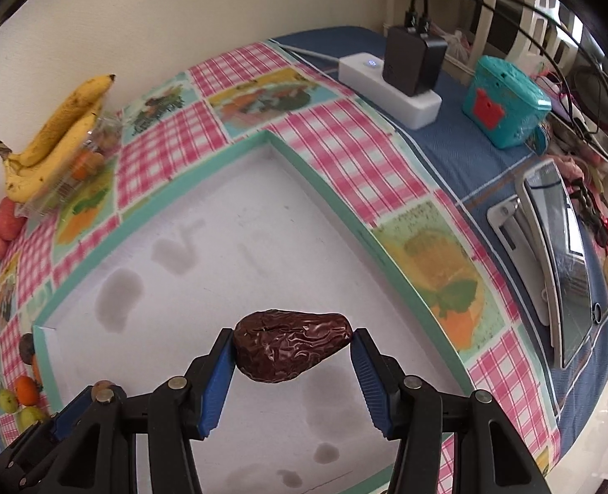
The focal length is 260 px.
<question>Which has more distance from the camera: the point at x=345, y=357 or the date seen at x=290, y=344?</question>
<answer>The point at x=345, y=357</answer>
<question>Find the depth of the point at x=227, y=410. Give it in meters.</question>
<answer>0.129 m</answer>
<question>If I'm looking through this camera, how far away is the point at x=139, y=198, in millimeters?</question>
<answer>193 mm</answer>
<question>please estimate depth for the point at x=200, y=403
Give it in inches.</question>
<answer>2.4 in</answer>
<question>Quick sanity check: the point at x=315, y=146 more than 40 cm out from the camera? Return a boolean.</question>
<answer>False</answer>
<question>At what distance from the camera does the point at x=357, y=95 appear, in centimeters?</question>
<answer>23.1 cm</answer>
